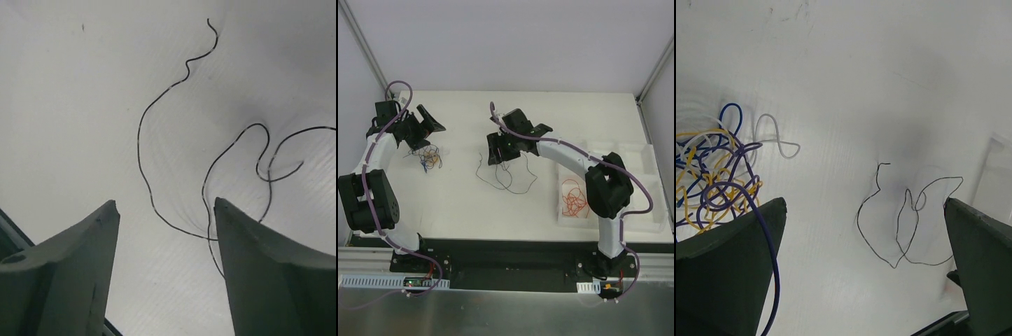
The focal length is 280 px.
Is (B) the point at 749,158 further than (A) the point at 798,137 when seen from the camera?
No

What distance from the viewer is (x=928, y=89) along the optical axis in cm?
37.2

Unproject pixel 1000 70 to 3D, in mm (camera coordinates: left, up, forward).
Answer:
(-290, 180, 483)

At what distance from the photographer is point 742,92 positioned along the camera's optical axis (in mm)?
233

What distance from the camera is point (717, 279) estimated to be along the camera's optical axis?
85mm

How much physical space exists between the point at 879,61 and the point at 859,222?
0.198 meters

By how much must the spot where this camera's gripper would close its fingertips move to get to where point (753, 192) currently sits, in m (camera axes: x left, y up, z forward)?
(0.093, -0.003, 0.109)

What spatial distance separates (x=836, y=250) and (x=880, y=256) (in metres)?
0.089

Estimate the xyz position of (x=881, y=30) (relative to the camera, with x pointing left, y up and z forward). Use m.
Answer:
(-0.042, 0.151, 0.301)

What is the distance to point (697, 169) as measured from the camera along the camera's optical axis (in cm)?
22.2

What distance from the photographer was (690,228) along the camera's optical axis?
0.234 meters

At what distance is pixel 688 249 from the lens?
8.3 centimetres

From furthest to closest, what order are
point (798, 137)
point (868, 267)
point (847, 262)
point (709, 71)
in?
1. point (868, 267)
2. point (847, 262)
3. point (798, 137)
4. point (709, 71)

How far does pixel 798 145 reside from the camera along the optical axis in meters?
0.275

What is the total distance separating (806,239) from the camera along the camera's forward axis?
0.309 metres

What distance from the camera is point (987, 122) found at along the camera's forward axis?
0.500m

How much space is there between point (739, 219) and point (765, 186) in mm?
154

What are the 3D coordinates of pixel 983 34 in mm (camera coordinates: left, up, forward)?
(-223, 213, 420)

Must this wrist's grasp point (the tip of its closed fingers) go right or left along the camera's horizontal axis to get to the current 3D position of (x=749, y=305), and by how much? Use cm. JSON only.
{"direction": "left", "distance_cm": 4.7}

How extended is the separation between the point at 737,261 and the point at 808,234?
216mm

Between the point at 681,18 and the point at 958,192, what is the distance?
0.463 meters

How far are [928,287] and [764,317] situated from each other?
33.4 centimetres

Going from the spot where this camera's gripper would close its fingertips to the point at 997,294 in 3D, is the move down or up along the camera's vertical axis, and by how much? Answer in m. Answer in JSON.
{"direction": "down", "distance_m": 0.022}

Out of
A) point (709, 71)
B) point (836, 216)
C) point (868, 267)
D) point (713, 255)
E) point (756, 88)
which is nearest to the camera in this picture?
point (713, 255)

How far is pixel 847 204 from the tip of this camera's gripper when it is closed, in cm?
18.6

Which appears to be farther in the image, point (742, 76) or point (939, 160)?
point (939, 160)

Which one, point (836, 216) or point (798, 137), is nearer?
point (798, 137)
